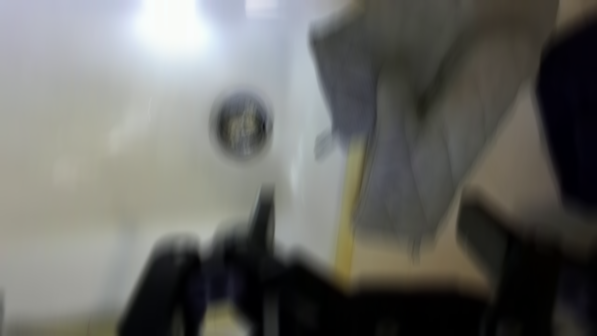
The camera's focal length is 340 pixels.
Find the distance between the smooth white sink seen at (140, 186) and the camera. Looks like 59.9 centimeters.
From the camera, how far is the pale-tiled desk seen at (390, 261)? About 55.9 centimeters from the camera.
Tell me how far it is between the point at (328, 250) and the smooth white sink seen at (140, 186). Close to 34.4 centimeters.
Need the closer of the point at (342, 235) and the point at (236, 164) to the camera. It looks like the point at (342, 235) is nearer.
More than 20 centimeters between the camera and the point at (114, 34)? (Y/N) Y.
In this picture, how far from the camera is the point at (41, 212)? Its depth is about 56.7 centimeters.
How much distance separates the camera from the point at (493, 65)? Somewhere near 36.6 centimeters.
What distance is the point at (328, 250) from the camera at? Approximately 55.5 centimeters.
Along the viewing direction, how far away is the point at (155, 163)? It's 59.7 centimeters away.
